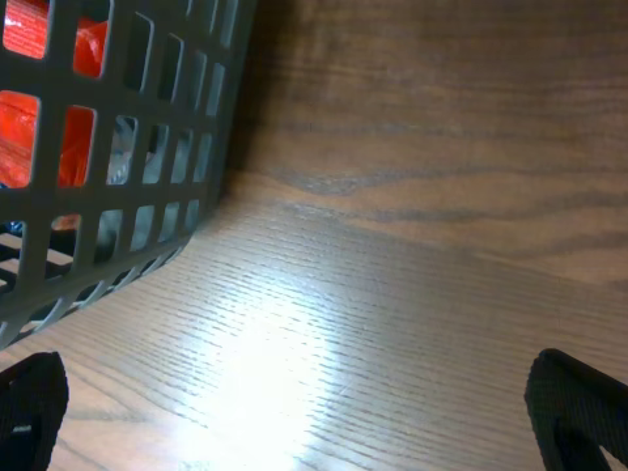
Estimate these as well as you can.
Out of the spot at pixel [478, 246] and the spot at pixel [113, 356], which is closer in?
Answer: The spot at pixel [478, 246]
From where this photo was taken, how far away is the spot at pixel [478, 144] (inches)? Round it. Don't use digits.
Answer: Nine inches
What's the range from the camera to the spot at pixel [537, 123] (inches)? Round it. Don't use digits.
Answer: Nine inches
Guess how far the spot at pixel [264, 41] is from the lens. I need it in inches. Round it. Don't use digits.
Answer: Ten inches
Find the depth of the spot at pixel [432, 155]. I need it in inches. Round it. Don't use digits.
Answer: Nine inches
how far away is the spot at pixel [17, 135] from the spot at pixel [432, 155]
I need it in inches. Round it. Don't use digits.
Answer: Eight inches
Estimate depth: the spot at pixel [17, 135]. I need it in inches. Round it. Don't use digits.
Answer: Seven inches
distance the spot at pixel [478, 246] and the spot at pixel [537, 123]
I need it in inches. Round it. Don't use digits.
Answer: Three inches
